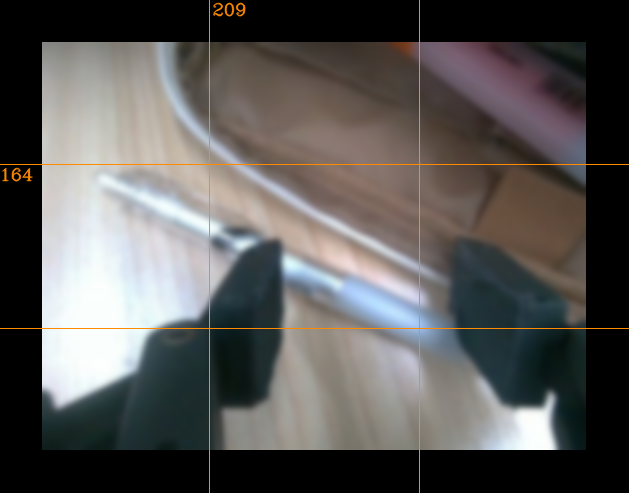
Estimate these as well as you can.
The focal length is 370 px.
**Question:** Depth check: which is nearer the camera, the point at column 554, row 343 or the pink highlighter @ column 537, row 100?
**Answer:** point at column 554, row 343

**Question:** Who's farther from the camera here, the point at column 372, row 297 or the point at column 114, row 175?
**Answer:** point at column 114, row 175

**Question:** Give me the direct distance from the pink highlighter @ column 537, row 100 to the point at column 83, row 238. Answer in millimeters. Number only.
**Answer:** 156

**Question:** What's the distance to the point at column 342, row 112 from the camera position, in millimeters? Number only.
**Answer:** 127

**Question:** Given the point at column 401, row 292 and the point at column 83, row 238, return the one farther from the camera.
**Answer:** point at column 83, row 238

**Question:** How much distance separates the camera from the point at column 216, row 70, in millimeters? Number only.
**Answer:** 134

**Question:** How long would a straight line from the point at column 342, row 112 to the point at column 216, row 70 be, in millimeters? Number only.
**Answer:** 48

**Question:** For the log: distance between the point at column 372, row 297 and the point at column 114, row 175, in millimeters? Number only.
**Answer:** 106

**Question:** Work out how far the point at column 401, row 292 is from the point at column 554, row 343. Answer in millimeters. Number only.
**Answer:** 53

